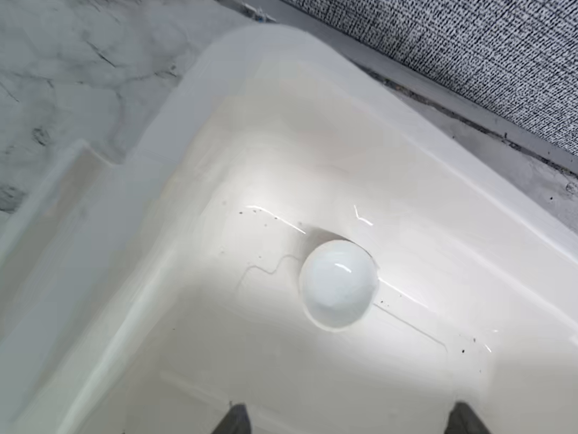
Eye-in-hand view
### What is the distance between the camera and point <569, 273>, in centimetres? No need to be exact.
16 centimetres.

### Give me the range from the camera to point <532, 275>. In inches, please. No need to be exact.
7 inches.

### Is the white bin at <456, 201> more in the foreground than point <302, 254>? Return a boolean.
True

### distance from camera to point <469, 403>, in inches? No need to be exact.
12 inches.

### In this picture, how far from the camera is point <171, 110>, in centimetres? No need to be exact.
13 centimetres.

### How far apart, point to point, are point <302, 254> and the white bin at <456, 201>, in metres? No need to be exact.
0.16 metres.

